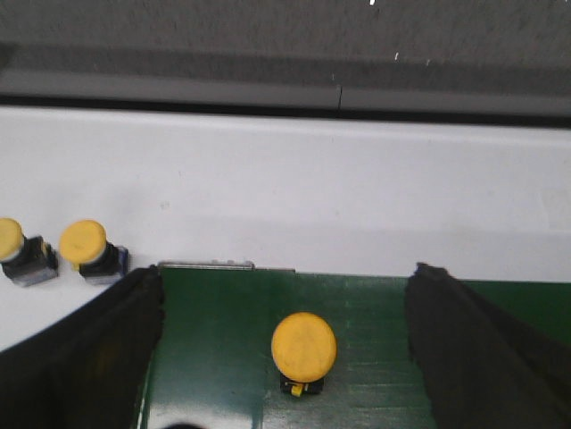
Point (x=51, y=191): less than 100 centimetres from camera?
yes
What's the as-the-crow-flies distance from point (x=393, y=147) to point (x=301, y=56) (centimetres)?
14.9 centimetres
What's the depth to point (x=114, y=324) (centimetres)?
9.0 centimetres
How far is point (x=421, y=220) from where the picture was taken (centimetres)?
44.7 centimetres
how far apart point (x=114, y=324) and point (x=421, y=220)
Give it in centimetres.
39.7 centimetres
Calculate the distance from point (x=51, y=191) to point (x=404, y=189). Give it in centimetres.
37.4 centimetres
